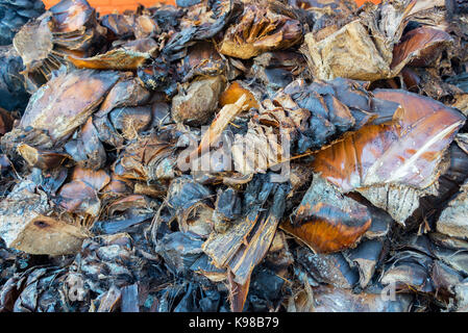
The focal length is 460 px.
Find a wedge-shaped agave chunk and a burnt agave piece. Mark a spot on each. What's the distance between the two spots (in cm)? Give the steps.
Wedge-shaped agave chunk: at (393, 148), depth ≈ 106.6 cm
Burnt agave piece: at (328, 219), depth ≈ 106.1 cm
Difference in the image plane ≈ 22.4 cm
Depth difference = 106.6 − 106.1 = 0.5 cm
Straight-line distance = √(difference in the image plane² + depth difference²) = √(22.4² + 0.5²) = 22.4 cm
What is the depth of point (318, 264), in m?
1.140
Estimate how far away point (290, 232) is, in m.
1.142
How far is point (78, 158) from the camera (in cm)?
128.9
